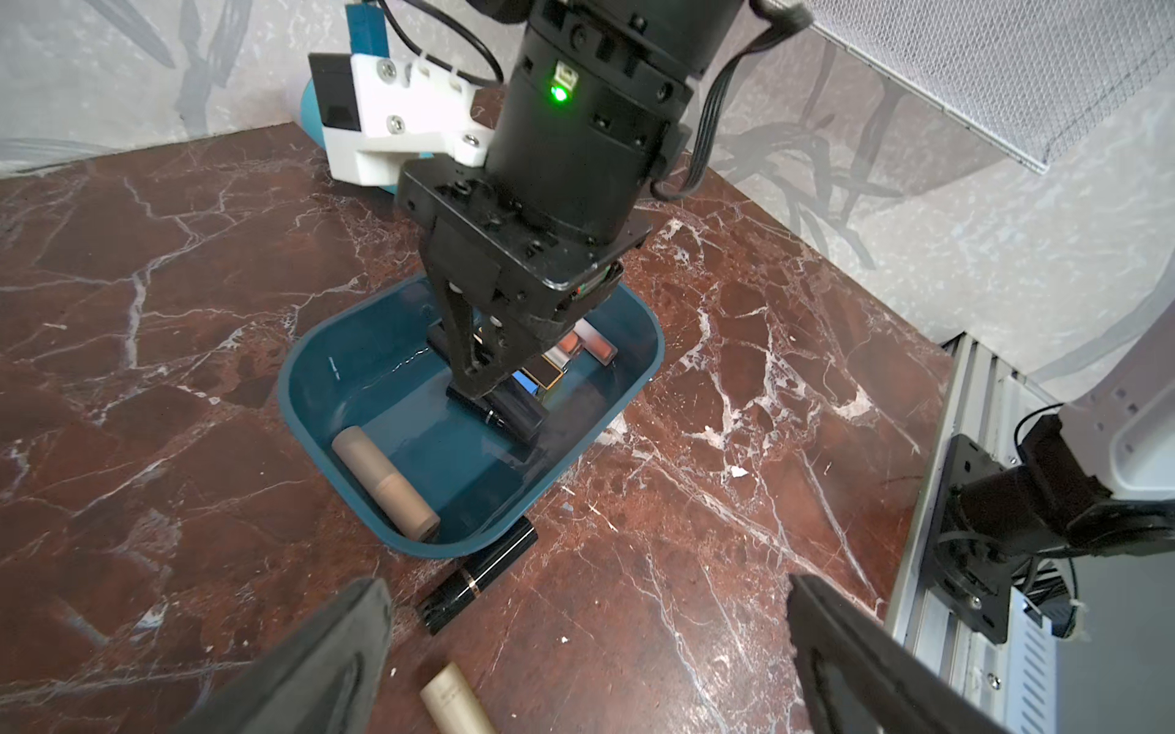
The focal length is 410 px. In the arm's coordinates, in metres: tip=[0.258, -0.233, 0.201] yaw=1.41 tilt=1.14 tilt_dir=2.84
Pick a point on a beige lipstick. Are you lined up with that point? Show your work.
Beige lipstick: pixel (455, 698)
Spot straight below the gripper: (494, 659)
Gap right in the picture ≈ -0.020 m
Gap up in the picture ≈ -0.018 m
Picture right, in the arm's axes = (cos(yaw), sin(yaw)) = (cos(1.41), sin(1.41)) = (0.160, 0.987)
Picture up, in the arm's axes = (-sin(yaw), cos(yaw)) = (-0.987, 0.160)
Move = gap right * picture right + gap up * picture up = -0.020 * (0.160, 0.987) + (-0.018) * (-0.987, 0.160) = (0.015, -0.023) m
Target = tip + move = (0.258, -0.233) + (0.015, -0.023) = (0.273, -0.256) m
Distance to move = sqrt(0.015^2 + (-0.023)^2) = 0.027 m
Lined up (within 0.02 m)? 0.027 >= 0.02, so no
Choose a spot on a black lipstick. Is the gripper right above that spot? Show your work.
Black lipstick: pixel (477, 582)
Spot straight below the gripper: (494, 659)
Gap right in the picture ≈ -0.017 m
Gap up in the picture ≈ 0.035 m
Picture right, in the arm's axes = (cos(yaw), sin(yaw)) = (cos(1.41), sin(1.41)) = (0.160, 0.987)
Picture up, in the arm's axes = (-sin(yaw), cos(yaw)) = (-0.987, 0.160)
Move = gap right * picture right + gap up * picture up = -0.017 * (0.160, 0.987) + 0.035 * (-0.987, 0.160) = (-0.037, -0.011) m
Target = tip + move = (0.258, -0.233) + (-0.037, -0.011) = (0.221, -0.244) m
Distance to move = sqrt((-0.037)^2 + (-0.011)^2) = 0.039 m
Lined up (within 0.02 m)? 0.039 >= 0.02, so no
